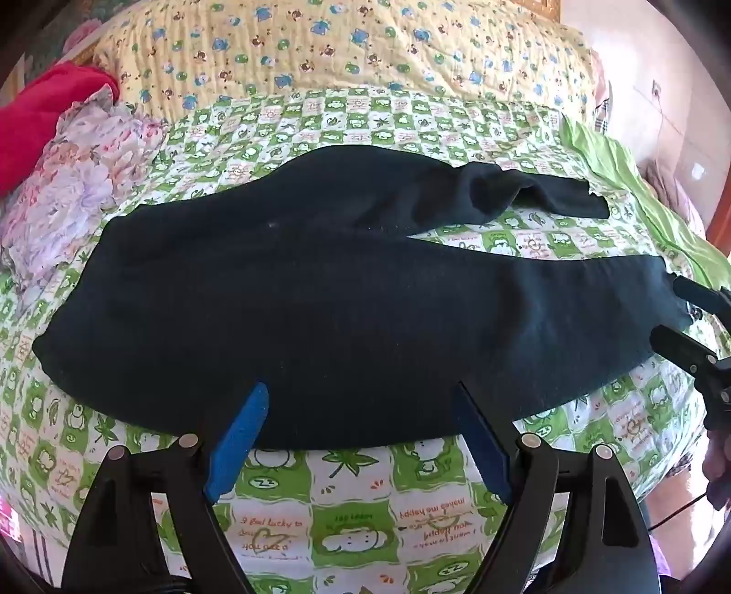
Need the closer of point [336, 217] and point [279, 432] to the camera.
Point [279, 432].
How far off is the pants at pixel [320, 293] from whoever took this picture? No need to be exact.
About 19 cm.
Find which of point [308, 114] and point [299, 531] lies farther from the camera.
Point [308, 114].
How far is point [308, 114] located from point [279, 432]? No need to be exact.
About 50 cm.
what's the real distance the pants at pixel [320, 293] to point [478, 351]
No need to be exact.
About 11 cm.
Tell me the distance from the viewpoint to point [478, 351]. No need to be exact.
About 16 cm.
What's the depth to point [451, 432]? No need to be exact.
About 14 cm.
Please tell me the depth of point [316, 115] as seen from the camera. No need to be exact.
About 41 cm.
